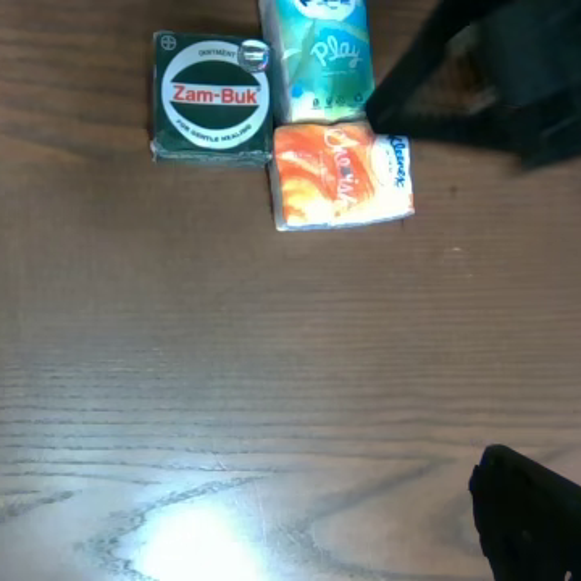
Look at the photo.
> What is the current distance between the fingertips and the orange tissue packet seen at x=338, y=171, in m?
0.212
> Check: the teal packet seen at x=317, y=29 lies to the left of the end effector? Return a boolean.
False
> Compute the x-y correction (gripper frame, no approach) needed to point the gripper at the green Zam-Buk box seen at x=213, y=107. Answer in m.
0.001 left / 0.039 up
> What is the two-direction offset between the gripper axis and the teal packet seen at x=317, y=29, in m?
0.052 right / 0.075 up
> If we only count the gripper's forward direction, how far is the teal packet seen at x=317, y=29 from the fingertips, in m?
0.228
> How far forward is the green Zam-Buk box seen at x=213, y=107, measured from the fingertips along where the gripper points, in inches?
8.4
